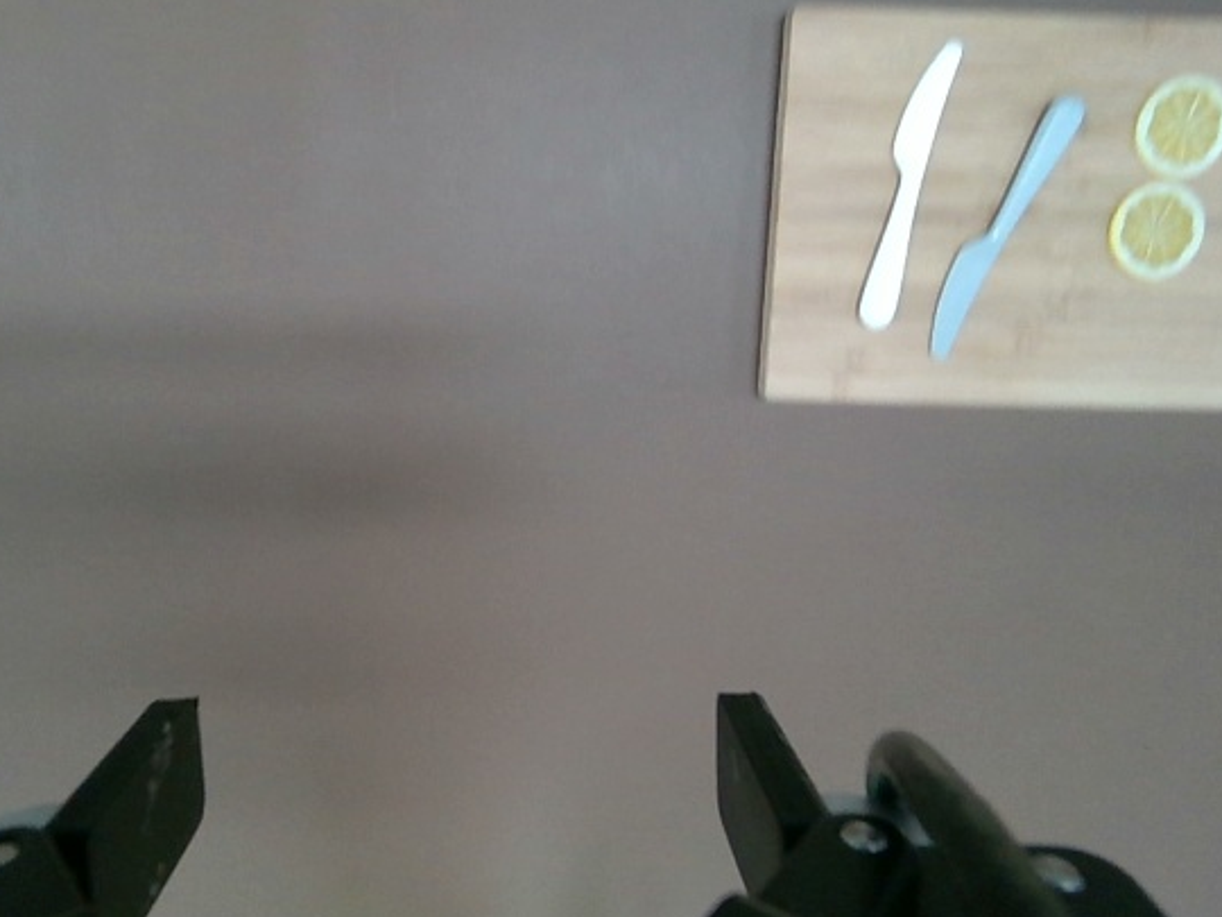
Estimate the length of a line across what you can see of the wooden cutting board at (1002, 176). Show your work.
Physical span ≈ 24.2 cm
Edge pixels: (997, 404), (1007, 13)
Span in pixels = √((1007 − 997)² + (404 − 13)²) = 391 px
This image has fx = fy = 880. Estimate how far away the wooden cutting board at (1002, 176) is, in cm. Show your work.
Distance = focal length × physical span / span in pixels = 880 × 24.2 / 391 = 54.5 cm
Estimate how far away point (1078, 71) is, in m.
0.532
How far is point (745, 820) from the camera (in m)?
0.132
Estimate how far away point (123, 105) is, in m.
0.537
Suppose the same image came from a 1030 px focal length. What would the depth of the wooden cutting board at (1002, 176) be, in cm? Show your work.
Distance = focal length × physical span / span in pixels = 1030 × 24.2 / 391 = 63.7 cm
